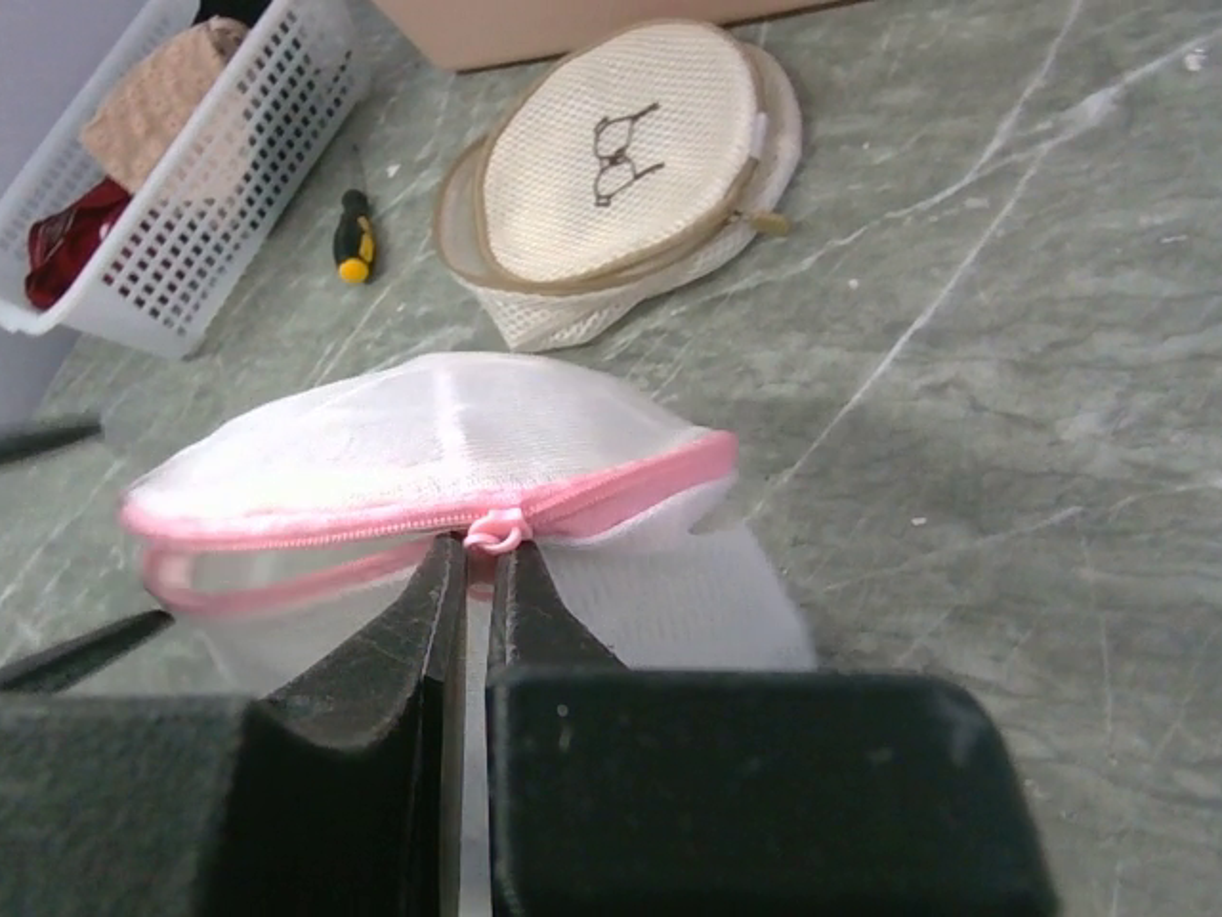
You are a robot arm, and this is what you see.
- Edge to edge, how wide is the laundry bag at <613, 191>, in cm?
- about 18.1cm
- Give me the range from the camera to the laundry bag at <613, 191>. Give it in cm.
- about 40.6cm
